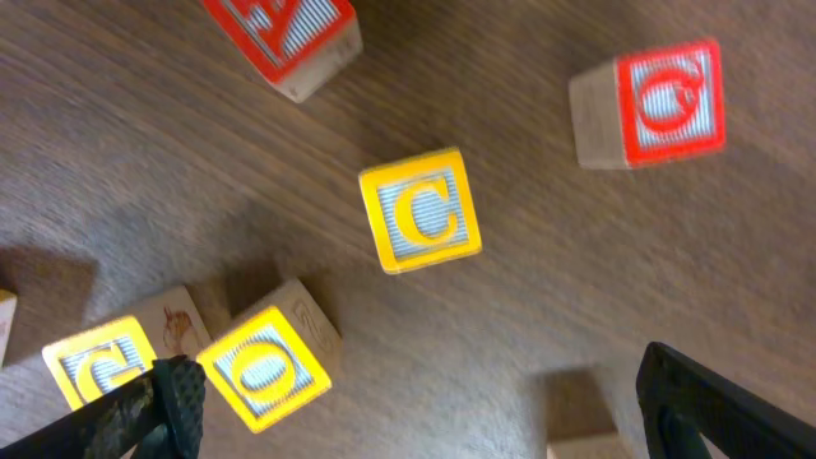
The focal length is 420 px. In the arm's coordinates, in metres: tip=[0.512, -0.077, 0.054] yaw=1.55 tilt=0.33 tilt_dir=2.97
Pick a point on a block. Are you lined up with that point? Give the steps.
Block: pixel (287, 31)
Going straight down, the gripper lands at: (398, 300)
Offset right in the image ≈ -0.032 m
Offset up in the image ≈ 0.083 m
Image right, in the arm's axes = (cos(yaw), sin(yaw)) = (cos(1.55), sin(1.55)) = (0.021, 1.000)
Image up, in the arm's axes = (-sin(yaw), cos(yaw)) = (-1.000, 0.021)
Move = offset right × image right + offset up × image up = -0.032 × (0.021, 1.000) + 0.083 × (-1.000, 0.021) = (-0.084, -0.030) m
Goal = tip + move = (0.512, -0.077) + (-0.084, -0.030) = (0.428, -0.107) m
Length of the move = √((-0.084)² + (-0.030)²) = 0.089 m
Lined up (within 0.02 m)? 0.089 ≥ 0.02, so no
